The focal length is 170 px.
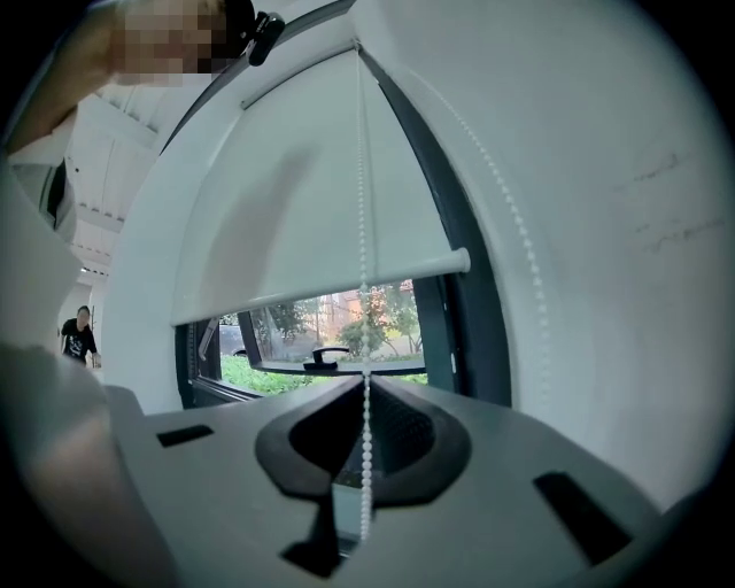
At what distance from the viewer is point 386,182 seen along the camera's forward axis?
0.196 m

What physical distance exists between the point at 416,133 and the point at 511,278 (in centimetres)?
24.9

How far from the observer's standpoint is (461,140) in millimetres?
133

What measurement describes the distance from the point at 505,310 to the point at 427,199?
0.470 ft

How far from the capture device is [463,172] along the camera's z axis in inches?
6.16

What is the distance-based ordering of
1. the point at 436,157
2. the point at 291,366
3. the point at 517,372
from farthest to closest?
the point at 291,366, the point at 436,157, the point at 517,372

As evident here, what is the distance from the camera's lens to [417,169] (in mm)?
189

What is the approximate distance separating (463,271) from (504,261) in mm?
41

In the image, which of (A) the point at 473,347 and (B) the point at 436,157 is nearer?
(A) the point at 473,347

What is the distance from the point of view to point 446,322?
18.9 cm

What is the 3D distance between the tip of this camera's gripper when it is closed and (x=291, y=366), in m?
0.533

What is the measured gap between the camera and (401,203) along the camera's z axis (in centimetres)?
18.6

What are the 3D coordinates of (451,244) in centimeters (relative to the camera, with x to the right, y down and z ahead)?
(8.7, -4.9, 16.6)

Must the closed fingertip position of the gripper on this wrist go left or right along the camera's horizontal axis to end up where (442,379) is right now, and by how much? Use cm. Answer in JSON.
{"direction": "right", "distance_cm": 9.3}

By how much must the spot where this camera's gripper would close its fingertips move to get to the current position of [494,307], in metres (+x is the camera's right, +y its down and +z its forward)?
(0.127, -0.038, 0.037)

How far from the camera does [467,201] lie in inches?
6.54

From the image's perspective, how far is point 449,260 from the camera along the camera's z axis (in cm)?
16.0

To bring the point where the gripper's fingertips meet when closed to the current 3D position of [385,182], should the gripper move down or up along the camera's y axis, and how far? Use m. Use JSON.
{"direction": "up", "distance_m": 0.191}

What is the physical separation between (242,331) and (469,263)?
0.746m

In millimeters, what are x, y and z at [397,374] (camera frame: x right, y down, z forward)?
(77, 216, 421)

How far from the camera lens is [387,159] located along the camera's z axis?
7.97 inches

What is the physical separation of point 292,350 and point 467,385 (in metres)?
0.540

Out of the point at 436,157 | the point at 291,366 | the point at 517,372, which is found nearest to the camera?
the point at 517,372

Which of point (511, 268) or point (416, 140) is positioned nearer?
point (511, 268)

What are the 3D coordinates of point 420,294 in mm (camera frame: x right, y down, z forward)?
(64, 3, 205)

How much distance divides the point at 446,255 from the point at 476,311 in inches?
2.45

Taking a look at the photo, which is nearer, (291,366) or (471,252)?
(471,252)
